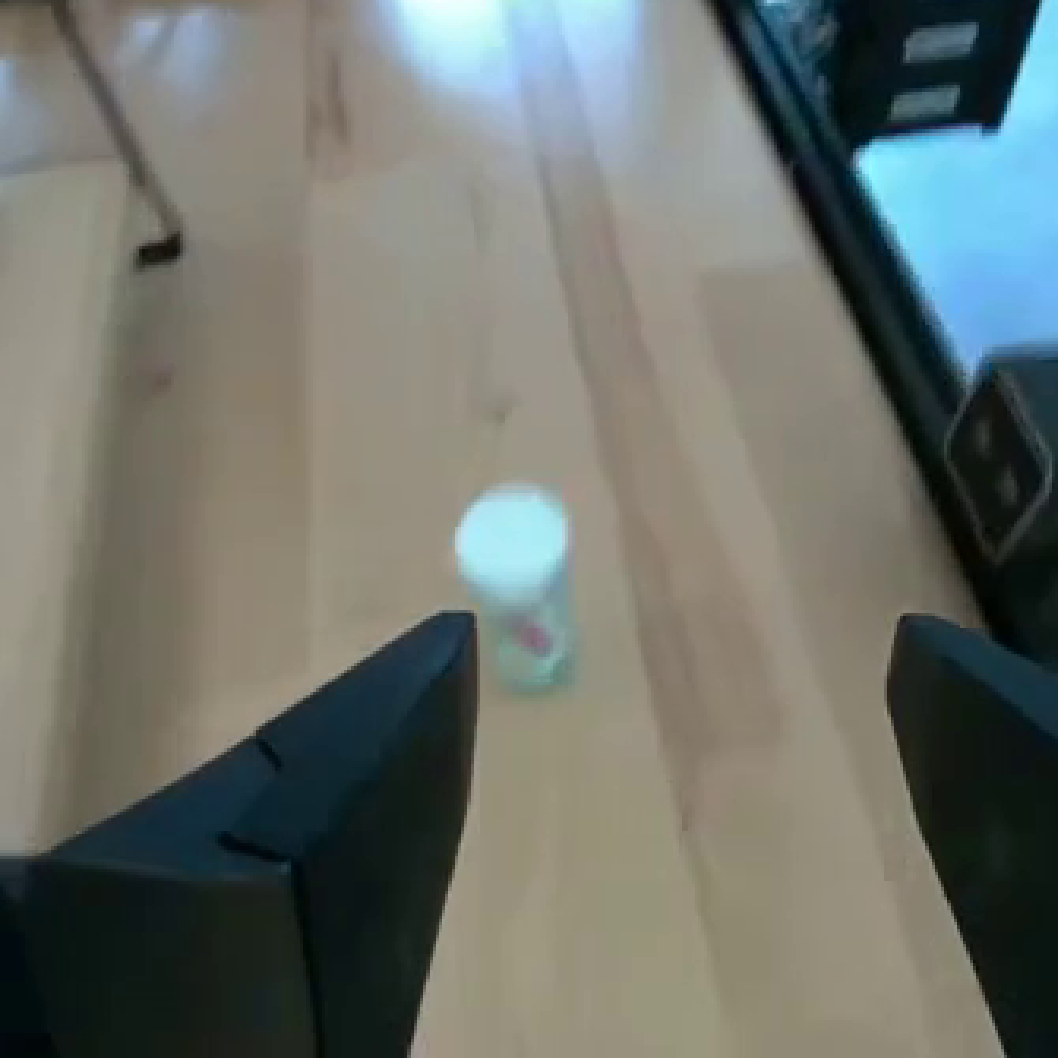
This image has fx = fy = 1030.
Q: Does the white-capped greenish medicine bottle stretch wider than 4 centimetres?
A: nope
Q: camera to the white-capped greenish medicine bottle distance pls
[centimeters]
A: 24.2
